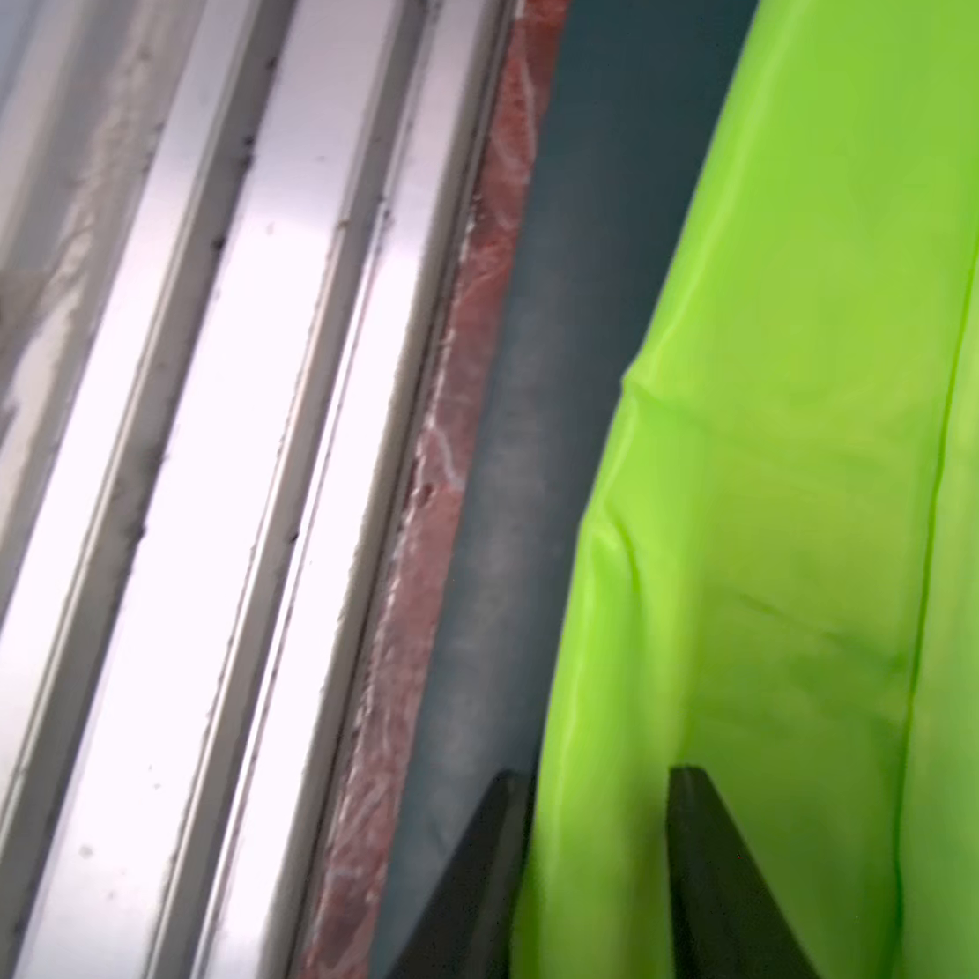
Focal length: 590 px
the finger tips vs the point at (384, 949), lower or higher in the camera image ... higher
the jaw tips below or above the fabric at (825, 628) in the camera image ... below
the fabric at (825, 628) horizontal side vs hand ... right
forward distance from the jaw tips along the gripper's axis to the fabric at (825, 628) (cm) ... 2
